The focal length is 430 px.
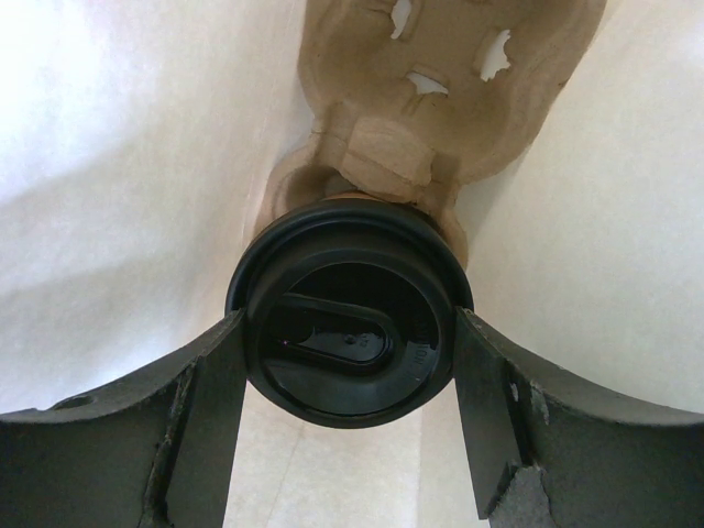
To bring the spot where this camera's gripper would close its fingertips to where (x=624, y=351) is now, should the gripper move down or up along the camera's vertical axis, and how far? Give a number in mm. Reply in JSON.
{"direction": "down", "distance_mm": 28}

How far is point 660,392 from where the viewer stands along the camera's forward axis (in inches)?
9.13

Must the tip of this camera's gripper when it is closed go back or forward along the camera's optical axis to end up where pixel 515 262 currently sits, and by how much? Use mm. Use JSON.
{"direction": "forward", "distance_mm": 82}

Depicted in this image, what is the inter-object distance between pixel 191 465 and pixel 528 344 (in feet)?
0.685

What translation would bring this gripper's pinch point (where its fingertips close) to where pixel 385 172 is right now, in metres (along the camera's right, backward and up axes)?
(0.012, -0.023, 0.056)

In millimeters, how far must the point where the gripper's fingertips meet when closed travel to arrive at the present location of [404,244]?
32

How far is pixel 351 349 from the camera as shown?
0.478 feet

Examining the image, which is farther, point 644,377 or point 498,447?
point 644,377

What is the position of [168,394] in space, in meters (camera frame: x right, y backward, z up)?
(-0.035, -0.080, -0.024)

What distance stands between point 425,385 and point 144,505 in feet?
0.318

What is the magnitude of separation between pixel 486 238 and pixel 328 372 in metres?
0.127

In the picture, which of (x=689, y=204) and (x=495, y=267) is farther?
(x=495, y=267)

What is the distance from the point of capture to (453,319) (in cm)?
14.1

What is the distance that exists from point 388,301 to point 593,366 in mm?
164

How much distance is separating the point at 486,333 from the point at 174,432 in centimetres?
7.9

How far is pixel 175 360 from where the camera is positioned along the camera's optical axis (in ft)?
0.319

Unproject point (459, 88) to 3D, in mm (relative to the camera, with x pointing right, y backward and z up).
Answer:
(43, -183, 75)

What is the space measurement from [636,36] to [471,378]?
0.159m

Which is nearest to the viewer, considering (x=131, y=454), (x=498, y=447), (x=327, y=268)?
(x=131, y=454)

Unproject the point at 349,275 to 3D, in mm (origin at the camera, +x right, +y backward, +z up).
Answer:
(-3, -137, -3)

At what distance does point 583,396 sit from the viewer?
76 mm

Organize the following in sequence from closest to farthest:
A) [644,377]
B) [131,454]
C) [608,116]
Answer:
[131,454]
[608,116]
[644,377]

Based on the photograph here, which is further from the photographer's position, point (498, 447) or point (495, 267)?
point (495, 267)

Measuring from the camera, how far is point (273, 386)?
0.470 ft

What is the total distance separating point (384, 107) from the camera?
6.85 inches

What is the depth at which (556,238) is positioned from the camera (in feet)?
0.717

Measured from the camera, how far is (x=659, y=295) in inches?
8.34
